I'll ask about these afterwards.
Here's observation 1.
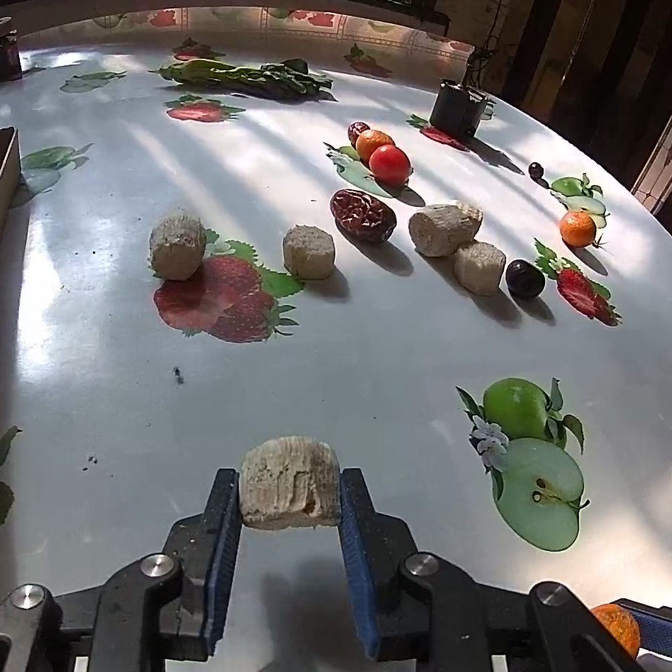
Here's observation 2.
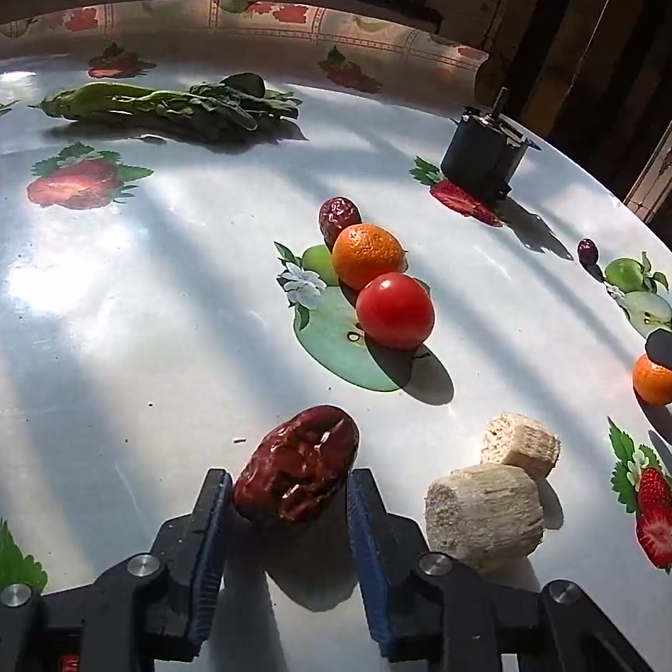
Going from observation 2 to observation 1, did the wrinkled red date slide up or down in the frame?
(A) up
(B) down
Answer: A
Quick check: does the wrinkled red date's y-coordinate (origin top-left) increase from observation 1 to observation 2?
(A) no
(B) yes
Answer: B
